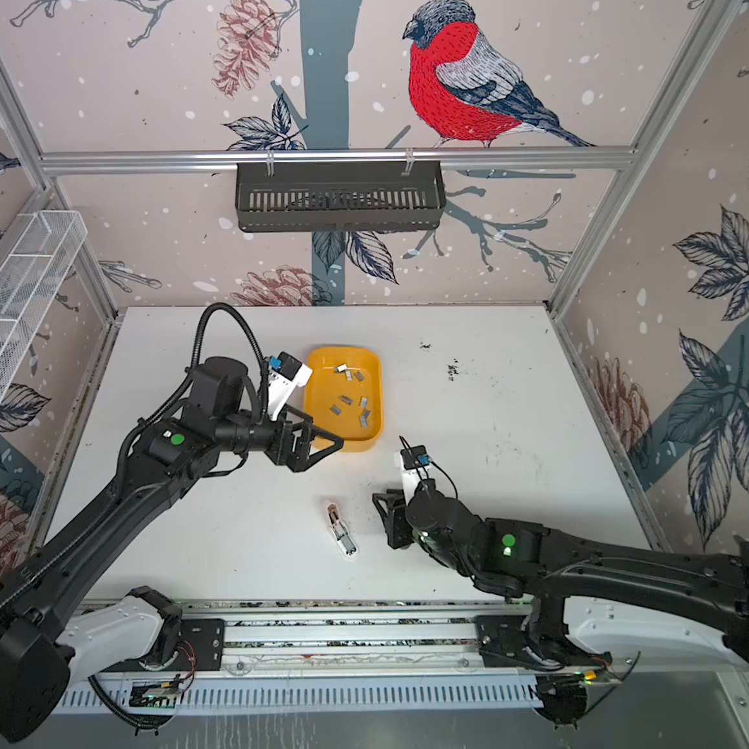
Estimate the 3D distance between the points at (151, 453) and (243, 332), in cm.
20.5
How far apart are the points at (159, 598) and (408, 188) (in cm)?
85.2
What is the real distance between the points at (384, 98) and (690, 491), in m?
0.903
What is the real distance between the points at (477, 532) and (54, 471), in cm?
86.3
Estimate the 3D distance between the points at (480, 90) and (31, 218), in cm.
88.4
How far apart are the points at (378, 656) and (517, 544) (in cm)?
33.4
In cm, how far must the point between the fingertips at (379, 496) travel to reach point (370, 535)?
11.6
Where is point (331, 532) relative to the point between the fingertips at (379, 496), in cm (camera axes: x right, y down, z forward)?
-7.8, 8.2, 5.4
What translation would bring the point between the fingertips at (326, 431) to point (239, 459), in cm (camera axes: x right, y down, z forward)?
-12.5, 3.0, -5.8
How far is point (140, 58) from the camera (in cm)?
81.9
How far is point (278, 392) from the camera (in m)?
0.658
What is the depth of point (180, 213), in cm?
107.0
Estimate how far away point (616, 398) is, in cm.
103.1
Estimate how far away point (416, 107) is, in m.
0.900
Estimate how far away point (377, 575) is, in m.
0.819
